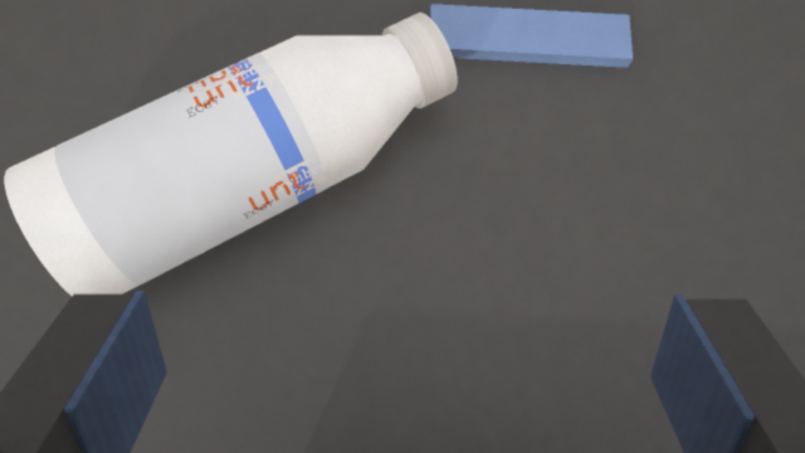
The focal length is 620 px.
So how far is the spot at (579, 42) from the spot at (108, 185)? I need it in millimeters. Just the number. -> 180
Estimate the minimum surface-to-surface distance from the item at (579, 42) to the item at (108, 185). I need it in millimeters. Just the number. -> 12
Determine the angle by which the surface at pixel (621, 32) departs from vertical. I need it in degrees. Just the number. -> 90
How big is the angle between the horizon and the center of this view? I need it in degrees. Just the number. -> 70
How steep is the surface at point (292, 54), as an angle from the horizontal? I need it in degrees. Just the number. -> 20
